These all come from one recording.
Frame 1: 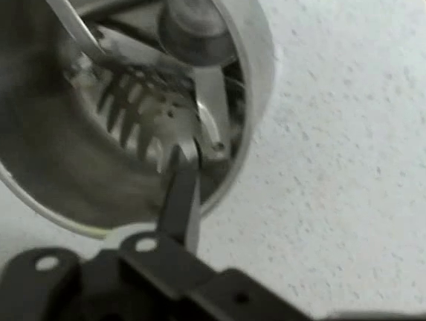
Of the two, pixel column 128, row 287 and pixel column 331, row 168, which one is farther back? Pixel column 331, row 168
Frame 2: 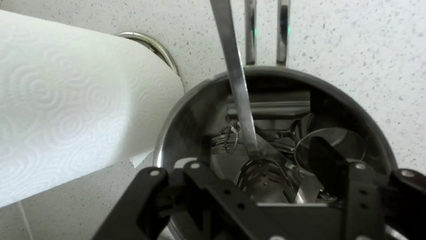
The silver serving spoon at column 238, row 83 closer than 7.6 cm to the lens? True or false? False
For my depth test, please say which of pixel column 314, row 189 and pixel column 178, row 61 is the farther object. Pixel column 178, row 61
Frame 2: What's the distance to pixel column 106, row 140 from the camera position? Around 19.7 cm
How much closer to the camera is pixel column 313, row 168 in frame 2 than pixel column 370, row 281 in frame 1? 23.8 cm
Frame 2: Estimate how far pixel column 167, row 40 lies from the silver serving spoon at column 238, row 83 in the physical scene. Around 16.6 cm
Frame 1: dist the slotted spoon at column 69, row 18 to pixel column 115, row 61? Around 5.0 cm
